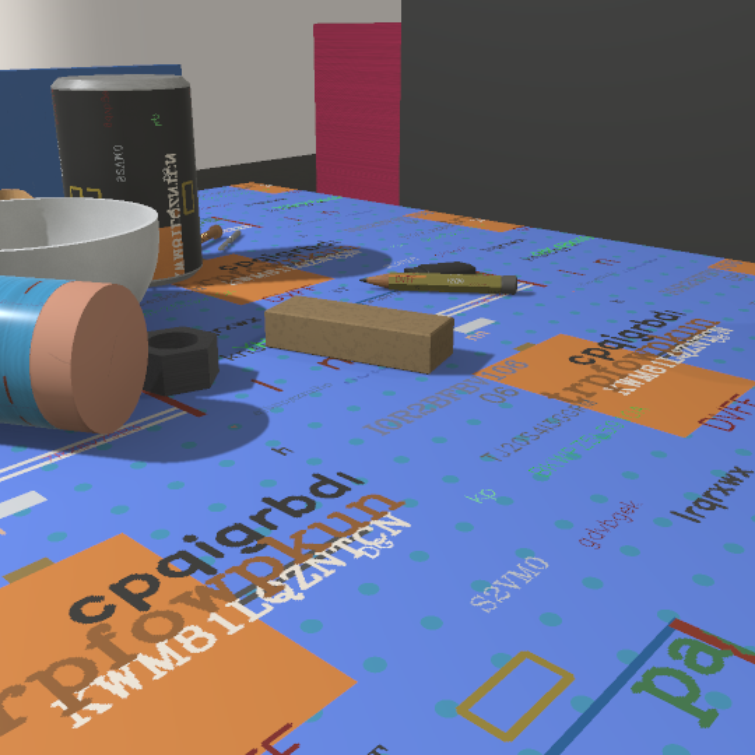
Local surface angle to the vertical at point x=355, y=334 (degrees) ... 0
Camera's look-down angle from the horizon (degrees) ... 21
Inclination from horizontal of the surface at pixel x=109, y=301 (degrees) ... 90
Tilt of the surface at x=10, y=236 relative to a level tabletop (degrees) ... 78
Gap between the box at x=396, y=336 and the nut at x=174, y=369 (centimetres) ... 3.4
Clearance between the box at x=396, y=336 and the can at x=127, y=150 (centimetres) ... 11.0
